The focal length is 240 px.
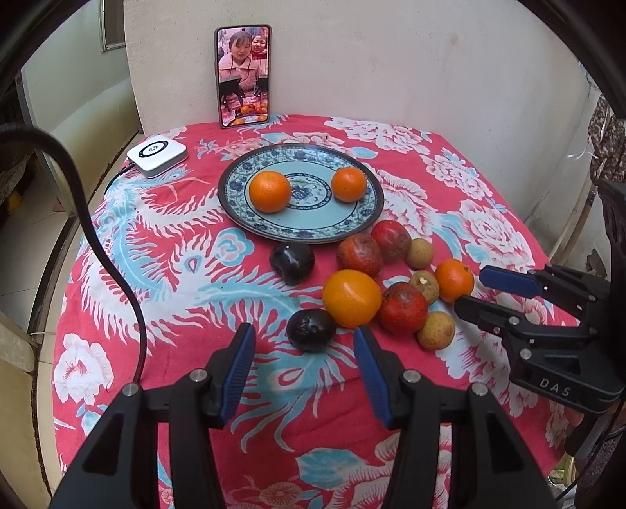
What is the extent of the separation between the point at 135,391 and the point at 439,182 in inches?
13.76

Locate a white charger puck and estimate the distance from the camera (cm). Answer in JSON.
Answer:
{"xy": [157, 155], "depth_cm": 22.4}

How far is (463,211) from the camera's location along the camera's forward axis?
0.232 meters

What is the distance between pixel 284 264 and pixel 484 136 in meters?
0.594

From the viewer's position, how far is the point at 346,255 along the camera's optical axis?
0.147 metres

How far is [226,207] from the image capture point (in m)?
0.177

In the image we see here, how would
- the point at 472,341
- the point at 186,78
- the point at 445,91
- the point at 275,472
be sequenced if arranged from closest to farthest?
the point at 275,472 → the point at 472,341 → the point at 186,78 → the point at 445,91

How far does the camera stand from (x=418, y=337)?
0.445 ft

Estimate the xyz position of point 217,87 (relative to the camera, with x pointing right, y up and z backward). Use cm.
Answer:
(-11.6, 24.7, -24.4)

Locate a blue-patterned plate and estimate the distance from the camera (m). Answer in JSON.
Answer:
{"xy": [235, 208], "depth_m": 0.186}

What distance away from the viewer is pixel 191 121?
0.295 metres

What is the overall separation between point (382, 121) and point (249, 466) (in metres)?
0.485

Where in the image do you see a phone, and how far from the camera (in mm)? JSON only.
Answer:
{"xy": [243, 76], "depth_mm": 245}

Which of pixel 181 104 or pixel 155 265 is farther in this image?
pixel 181 104

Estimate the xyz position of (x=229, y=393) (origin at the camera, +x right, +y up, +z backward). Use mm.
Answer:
(-26, -44, -73)

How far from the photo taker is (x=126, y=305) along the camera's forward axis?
138mm

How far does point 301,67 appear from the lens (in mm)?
261

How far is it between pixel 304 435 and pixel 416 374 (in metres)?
0.073

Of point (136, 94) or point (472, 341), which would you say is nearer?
point (472, 341)

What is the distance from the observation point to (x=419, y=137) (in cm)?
35.5
